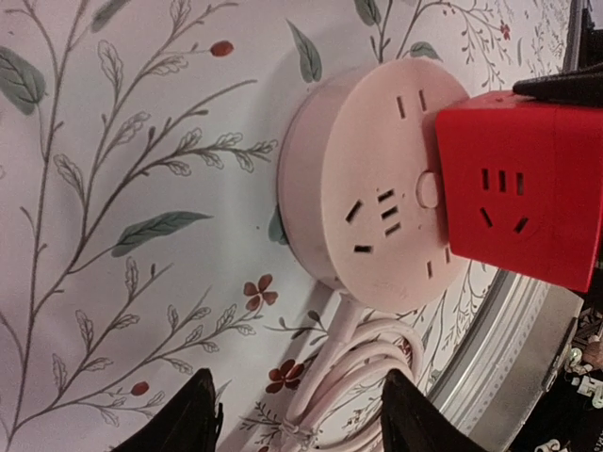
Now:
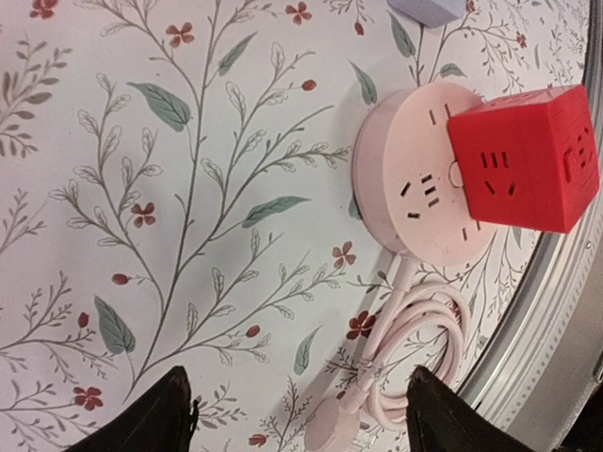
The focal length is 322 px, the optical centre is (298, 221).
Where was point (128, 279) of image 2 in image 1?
out of view
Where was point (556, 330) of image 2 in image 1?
[512, 351]
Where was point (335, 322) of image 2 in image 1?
[251, 375]
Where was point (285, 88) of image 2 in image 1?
[185, 52]
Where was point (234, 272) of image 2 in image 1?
[105, 316]
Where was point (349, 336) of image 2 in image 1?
[269, 390]
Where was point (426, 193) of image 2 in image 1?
[383, 216]
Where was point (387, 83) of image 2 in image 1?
[338, 56]
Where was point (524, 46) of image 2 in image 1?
[507, 38]
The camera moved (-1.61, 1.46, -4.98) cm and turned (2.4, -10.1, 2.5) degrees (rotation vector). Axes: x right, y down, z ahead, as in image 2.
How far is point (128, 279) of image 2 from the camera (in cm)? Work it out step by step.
In image 1: out of view, so can't triangulate
Depth by eye ≈ 13.5 cm
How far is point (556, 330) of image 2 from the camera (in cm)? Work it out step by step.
In image 1: (512, 351)
Lens distortion: too large to triangulate
Depth by eye ≈ 27.9 cm
